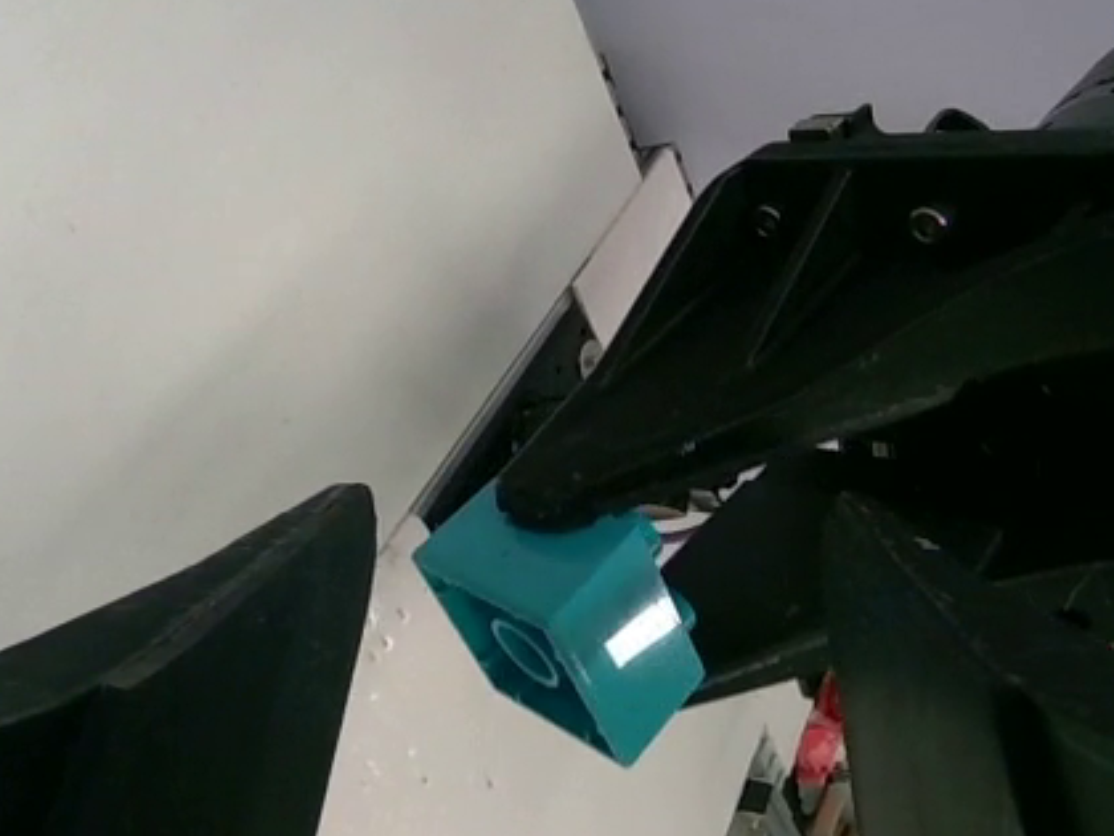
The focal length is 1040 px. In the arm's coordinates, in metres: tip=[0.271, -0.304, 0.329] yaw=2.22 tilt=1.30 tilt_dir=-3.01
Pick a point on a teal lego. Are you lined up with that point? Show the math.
Teal lego: pixel (571, 619)
Going straight down, the gripper lands at: (590, 507)
Error right in the image ≈ -0.012 m
Error up in the image ≈ -0.015 m
Image right, in the arm's axes = (cos(yaw), sin(yaw)) = (cos(2.22), sin(2.22)) = (-0.605, 0.797)
Image up, in the arm's axes = (-sin(yaw), cos(yaw)) = (-0.797, -0.605)
Move = error right × image right + error up × image up = -0.012 × (-0.605, 0.797) + (-0.015) × (-0.797, -0.605) = (0.019, 0.000) m
Target = tip + move = (0.271, -0.304) + (0.019, 0.000) = (0.290, -0.304) m
Length of the move = √(0.019² + 0.000²) = 0.019 m
Lined up (within 0.02 m)? 0.019 < 0.02, so yes
